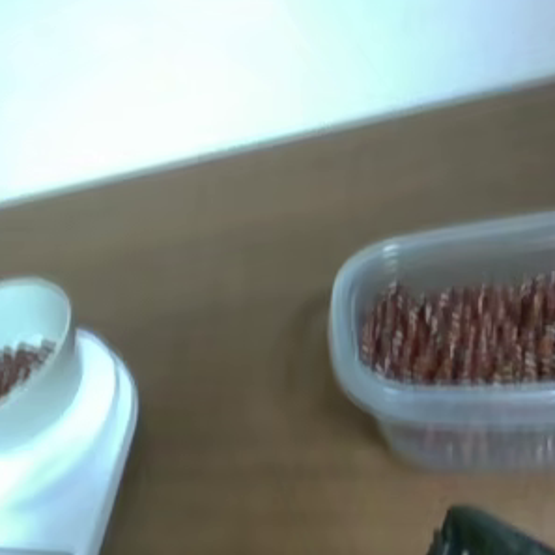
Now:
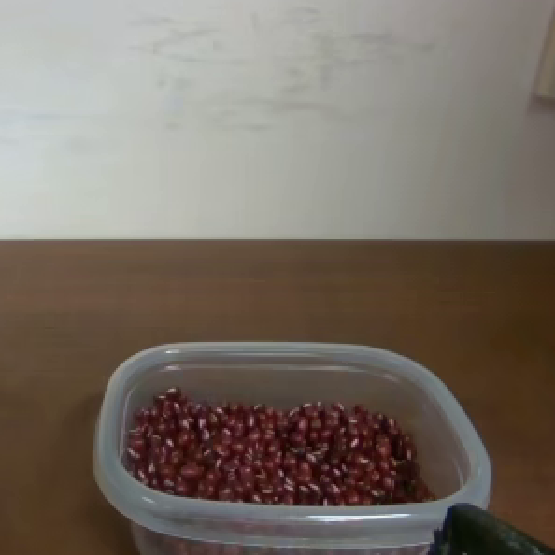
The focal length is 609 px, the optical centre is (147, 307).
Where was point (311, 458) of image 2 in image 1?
[551, 331]
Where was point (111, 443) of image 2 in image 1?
[345, 346]
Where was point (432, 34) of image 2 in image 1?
out of view
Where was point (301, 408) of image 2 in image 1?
[534, 281]
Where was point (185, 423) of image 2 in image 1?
[412, 313]
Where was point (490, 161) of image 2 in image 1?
out of view
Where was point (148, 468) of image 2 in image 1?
[384, 361]
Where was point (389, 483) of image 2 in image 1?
out of view
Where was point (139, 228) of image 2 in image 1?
[319, 117]
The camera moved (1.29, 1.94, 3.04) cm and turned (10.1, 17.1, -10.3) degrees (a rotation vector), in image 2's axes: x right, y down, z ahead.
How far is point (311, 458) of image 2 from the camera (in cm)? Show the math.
Match in image 1: (551, 331)
Lens distortion: small
Corrected for the turn = (551, 331) rotated by (-10.1, -17.1, 10.3) degrees = (317, 480)
Parallax in y = 480 - 458 = 22 px
Pixels from centre = 480 - 307 = 173 px
Depth = (focal length · move down - pixels from centre · move ahead) / parallax = (609 · 1.94 - 173 · 3.04) / 22 = (1181.46 - 525.92) / 22 = 655.54 / 22 = 29.8 cm
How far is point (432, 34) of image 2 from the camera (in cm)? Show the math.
Match in image 1: out of view, so can't triangulate
Depth ≈ 53.2 cm
